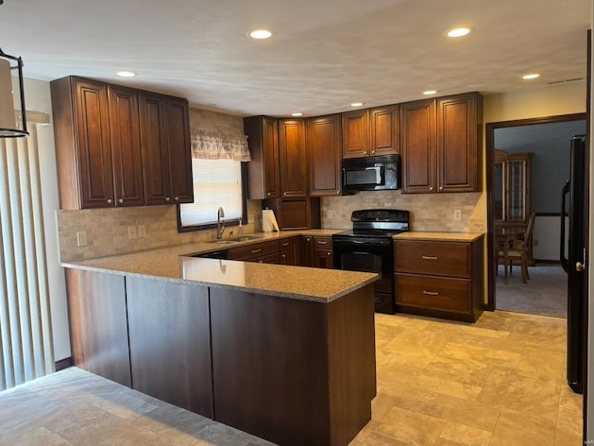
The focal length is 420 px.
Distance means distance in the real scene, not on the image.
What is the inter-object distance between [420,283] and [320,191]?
174 centimetres

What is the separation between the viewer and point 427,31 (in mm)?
2560

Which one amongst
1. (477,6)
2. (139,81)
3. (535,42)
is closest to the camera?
(477,6)

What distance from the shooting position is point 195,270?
9.26 ft

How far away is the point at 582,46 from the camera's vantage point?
2927 mm

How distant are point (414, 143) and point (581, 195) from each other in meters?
2.18

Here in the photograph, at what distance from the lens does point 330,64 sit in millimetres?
3156

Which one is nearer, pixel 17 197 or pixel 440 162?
pixel 17 197

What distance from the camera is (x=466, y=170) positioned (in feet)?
14.3

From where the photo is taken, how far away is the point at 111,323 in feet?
10.3

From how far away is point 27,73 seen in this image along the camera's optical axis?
10.2ft

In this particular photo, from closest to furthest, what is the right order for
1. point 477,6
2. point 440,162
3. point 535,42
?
point 477,6 → point 535,42 → point 440,162

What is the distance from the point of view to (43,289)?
3366mm

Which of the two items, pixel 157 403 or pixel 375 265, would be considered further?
pixel 375 265

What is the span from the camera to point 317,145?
5.38 m

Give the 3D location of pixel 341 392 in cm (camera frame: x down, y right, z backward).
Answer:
(90, 24, -222)

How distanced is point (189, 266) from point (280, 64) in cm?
163

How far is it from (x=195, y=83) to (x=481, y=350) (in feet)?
10.9

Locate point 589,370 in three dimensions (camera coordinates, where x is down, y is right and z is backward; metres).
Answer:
(0.50, 0.99, -1.41)

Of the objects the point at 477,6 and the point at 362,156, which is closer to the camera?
the point at 477,6

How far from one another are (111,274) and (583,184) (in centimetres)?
325

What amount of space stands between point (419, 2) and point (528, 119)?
275cm

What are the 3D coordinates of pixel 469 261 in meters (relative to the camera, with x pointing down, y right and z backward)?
(0.38, 1.72, -4.17)
